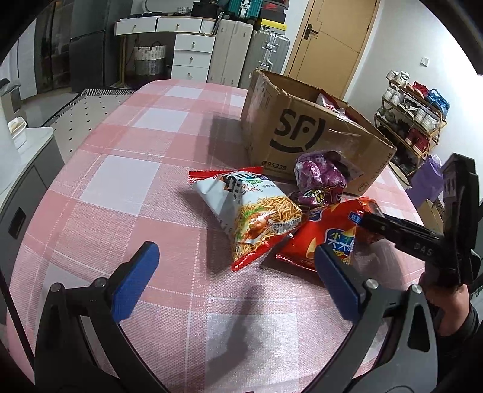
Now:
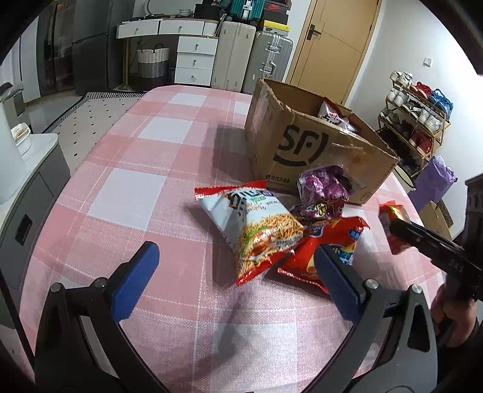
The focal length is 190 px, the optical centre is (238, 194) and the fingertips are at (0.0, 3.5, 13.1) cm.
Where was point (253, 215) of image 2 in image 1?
[249, 196]
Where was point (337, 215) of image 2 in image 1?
[335, 202]
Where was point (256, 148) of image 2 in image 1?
[252, 136]
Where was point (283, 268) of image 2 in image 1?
[281, 254]
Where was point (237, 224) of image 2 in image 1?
[233, 207]
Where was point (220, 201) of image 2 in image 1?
[215, 184]
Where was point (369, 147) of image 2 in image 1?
[366, 134]
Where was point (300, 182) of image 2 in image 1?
[297, 167]
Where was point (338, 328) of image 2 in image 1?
[340, 320]
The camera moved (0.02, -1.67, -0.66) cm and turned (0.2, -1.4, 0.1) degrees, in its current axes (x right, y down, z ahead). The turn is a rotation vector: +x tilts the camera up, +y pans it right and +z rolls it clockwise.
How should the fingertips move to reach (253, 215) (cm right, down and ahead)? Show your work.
Match in image 1: (249, 196)
Lens distortion: small
Without the rotation = (249, 196) rotated by (-0.2, 1.4, -0.1) degrees = (254, 197)
Disparity in y = 197 - 215 = -18 px
Pixels from centre = 197 - 194 = 3 px
Depth = (focal length · move down - pixels from centre · move ahead) / disparity = (190 · (-1.67) - 3 · (-0.66)) / (-18) = (-317.3 - (-1.98)) / (-18) = -315.32 / (-18) = 17.5 cm
Right of the camera = (x - centre x) · depth / focal length = (253 - 238) · 17.5 / 190 = 1.4 cm
Down from the camera = (y - centre y) · depth / focal length = (215 - 194) · 17.5 / 190 = 1.9 cm
Offset = (right, down, depth) - fingertips = (1.4, 1.9, 17.5) - (0.0, 3.5, 13.1) = (1.4, -1.6, 4.4) cm
Is that point where the fingertips would close? no
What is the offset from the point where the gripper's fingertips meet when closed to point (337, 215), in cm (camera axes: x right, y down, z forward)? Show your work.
Match in image 1: (335, 202)
Lens distortion: too large to triangulate
Estimated depth ≈ 23.1 cm
Right of the camera ≈ 13.3 cm
Down from the camera ≈ 2.9 cm
Offset = (right, down, depth) - fingertips = (13.3, 2.9, 23.1) - (0.0, 3.5, 13.1) = (13.3, -0.6, 10.0) cm
Is that point where the fingertips would close? no
